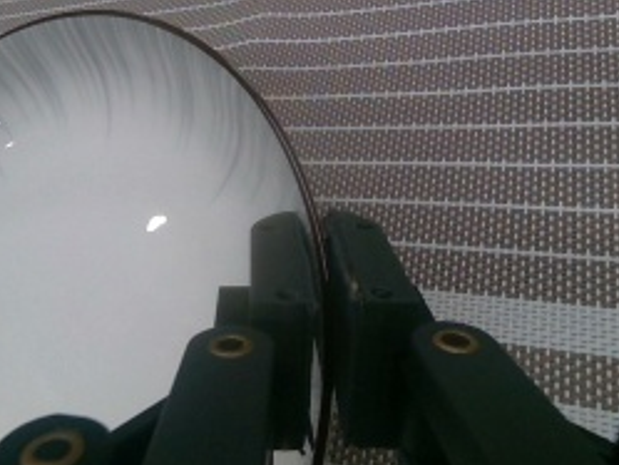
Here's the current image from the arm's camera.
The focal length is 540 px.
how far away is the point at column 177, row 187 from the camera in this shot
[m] 0.162m
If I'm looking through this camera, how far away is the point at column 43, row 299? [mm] 168mm
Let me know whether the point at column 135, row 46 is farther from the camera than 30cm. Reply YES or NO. NO
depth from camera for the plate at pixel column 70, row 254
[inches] 6.7in
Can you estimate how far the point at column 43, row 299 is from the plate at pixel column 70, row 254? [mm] 17mm
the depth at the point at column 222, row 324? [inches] 3.2in
